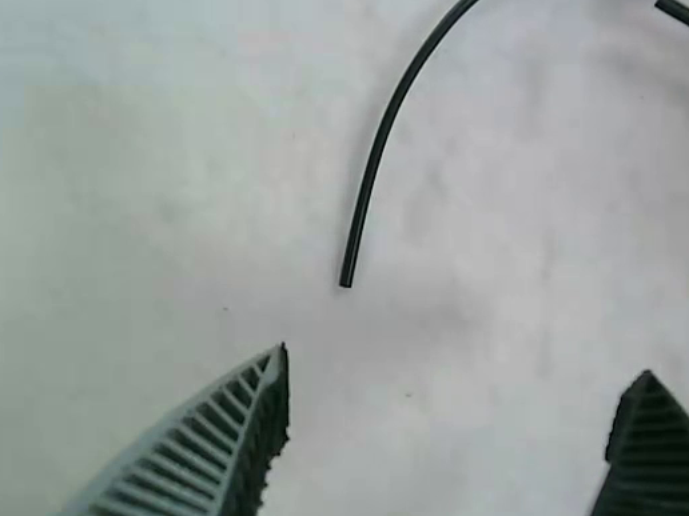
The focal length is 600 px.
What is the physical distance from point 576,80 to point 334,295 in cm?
8.9

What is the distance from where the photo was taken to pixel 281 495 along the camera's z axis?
0.527 ft

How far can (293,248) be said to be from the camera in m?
0.172

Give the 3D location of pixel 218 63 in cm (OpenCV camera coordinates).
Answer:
(-3.9, -6.0, 18.5)

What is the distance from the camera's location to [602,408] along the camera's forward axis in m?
0.154

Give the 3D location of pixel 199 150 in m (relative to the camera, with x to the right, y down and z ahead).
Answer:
(-0.044, -0.033, 0.181)

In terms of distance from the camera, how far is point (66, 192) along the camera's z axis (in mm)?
185

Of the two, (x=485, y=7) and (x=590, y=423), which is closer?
(x=590, y=423)

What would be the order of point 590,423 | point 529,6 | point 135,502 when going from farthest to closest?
point 529,6 > point 590,423 > point 135,502

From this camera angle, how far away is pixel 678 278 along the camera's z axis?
6.18 inches

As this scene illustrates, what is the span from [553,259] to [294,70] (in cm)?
9.3

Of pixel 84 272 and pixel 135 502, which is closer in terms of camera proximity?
pixel 135 502

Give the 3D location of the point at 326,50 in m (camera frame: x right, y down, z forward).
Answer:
(-0.005, -0.063, 0.181)

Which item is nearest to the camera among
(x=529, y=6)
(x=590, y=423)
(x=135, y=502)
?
(x=135, y=502)

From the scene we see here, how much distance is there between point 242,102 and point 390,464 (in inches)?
4.44

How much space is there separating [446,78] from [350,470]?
0.368ft

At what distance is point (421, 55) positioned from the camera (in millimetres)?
173

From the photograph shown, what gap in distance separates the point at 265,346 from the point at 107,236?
0.060 metres

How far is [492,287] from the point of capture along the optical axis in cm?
16.3

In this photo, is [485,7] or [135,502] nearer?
[135,502]

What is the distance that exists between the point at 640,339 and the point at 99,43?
0.181 meters

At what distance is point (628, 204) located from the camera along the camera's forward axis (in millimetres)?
162

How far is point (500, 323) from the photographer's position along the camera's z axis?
0.528 feet
